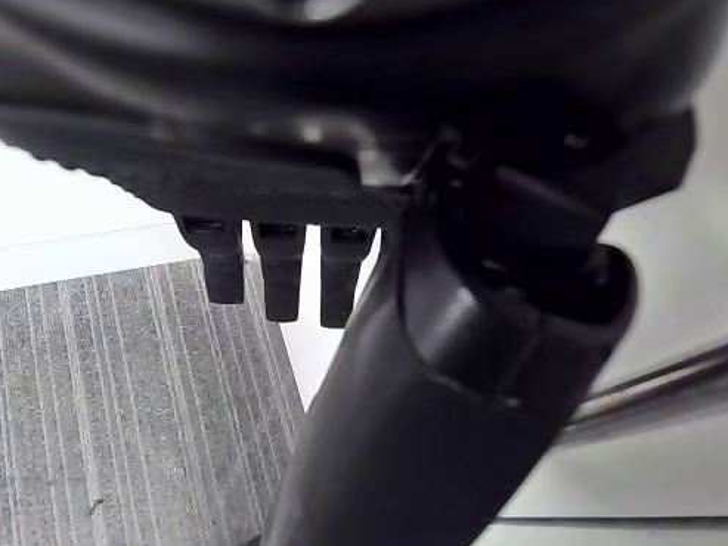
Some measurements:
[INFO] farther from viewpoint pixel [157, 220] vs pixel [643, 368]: Pixel [157, 220].
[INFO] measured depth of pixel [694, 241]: 11.7 centimeters.
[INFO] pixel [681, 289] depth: 12.2 centimeters.
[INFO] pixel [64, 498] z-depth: 57.5 centimeters.
